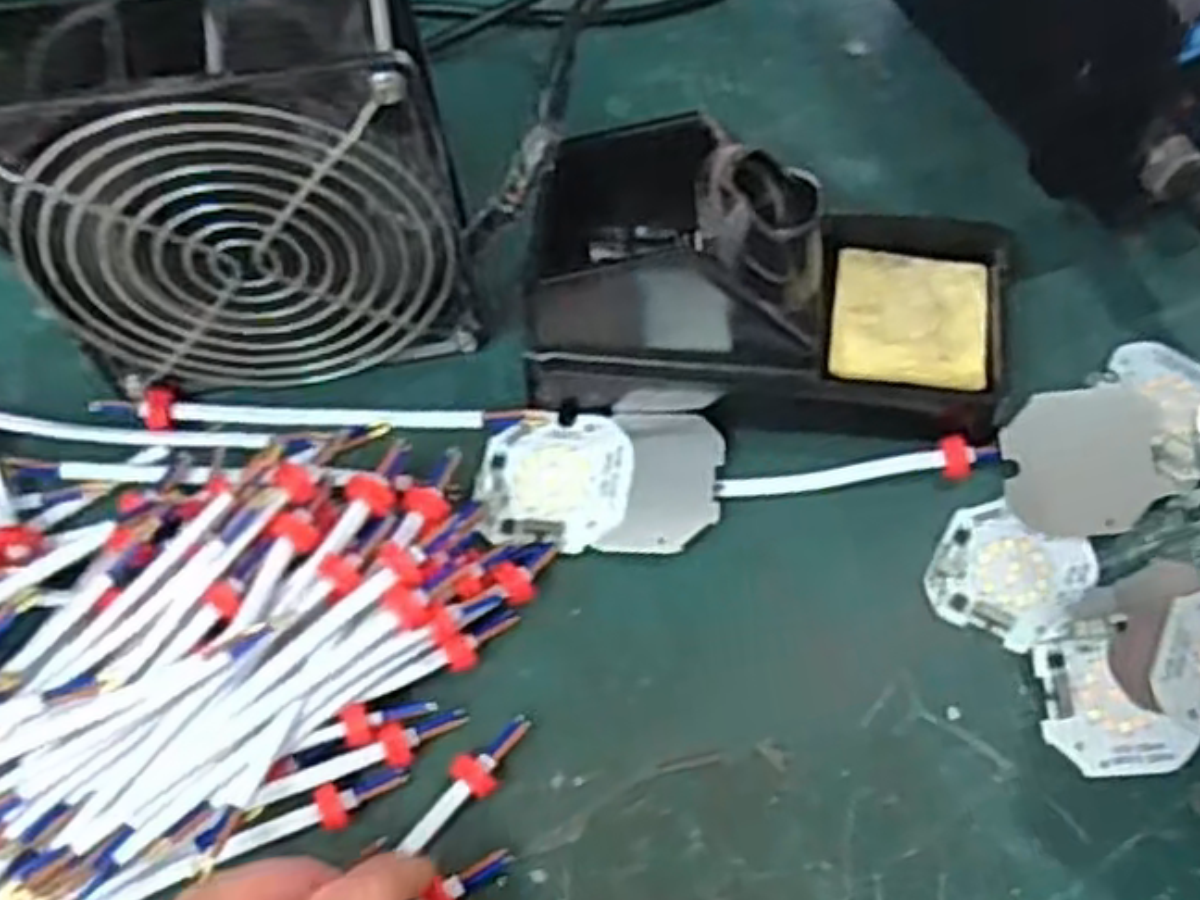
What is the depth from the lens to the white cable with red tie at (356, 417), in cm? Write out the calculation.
Opposite edges: (170, 402), (542, 417)
True size across the view ≈ 11.9 cm
Size in the image = √((542 - 170)² + (417 - 402)²) = 372 px
Focal length ≈ 1180 px
Depth = focal length · true size / size in the image = 1180 · 11.9 / 372 = 37.7 cm
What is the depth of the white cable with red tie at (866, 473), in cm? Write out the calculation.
Opposite edges: (717, 484), (1000, 454)
True size across the view ≈ 9.1 cm
Size in the image = √((1000 - 717)² + (484 - 454)²) = 285 px
Depth = focal length · true size / size in the image = 1180 · 9.1 / 285 = 37.7 cm
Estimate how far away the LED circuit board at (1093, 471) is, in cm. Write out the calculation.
Opposite edges: (1003, 483), (1167, 483)
True size across the view ≈ 5.2 cm
Size in the image = 1167 - 1003 = 164 px
Depth = focal length · true size / size in the image = 1180 · 5.2 / 164 = 37.4 cm
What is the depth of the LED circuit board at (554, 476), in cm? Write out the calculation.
Opposite edges: (475, 484), (632, 484)
True size across the view ≈ 5.0 cm
Size in the image = 632 - 475 = 157 px
Depth = focal length · true size / size in the image = 1180 · 5.0 / 157 = 37.6 cm
